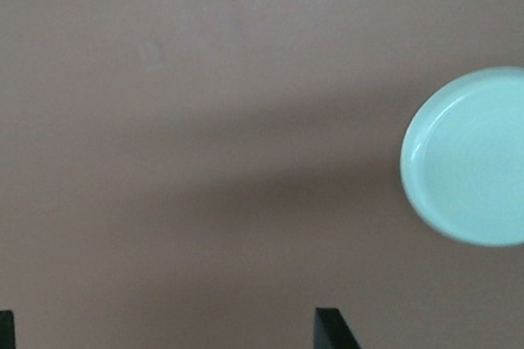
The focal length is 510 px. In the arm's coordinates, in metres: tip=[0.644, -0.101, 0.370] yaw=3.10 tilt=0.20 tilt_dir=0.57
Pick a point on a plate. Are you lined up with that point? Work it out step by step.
Plate: at (501, 148)
Where the gripper would land: (247, 114)
Offset right in the image ~ 0.245 m
Offset up in the image ~ -0.027 m
Image right, in the arm's axes = (cos(yaw), sin(yaw)) = (cos(3.10), sin(3.10)) = (-0.999, 0.042)
Image up, in the arm's axes = (-sin(yaw), cos(yaw)) = (-0.042, -0.999)
Move = offset right * image right + offset up * image up = 0.245 * (-0.999, 0.042) + (-0.027) * (-0.042, -0.999) = (-0.244, 0.037) m
Goal = tip + move = (0.644, -0.101) + (-0.244, 0.037) = (0.400, -0.064) m
Length of the move = sqrt((-0.244)**2 + 0.037**2) = 0.247 m
Lined up (within 0.02 m)? 0.247 >= 0.02, so no
